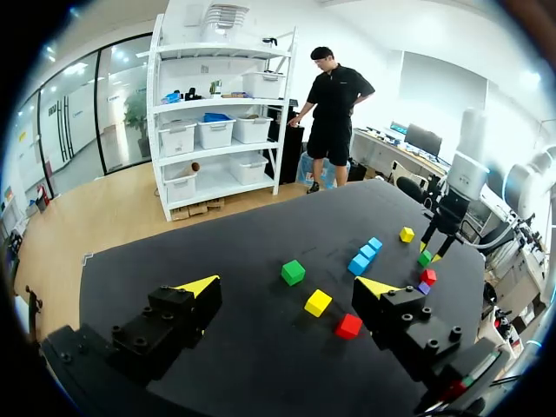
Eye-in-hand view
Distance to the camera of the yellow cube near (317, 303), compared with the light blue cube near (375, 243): closer.
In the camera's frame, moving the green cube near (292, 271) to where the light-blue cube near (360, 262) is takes 13.6 cm to the right, 0.1 cm up and 3.0 cm forward.
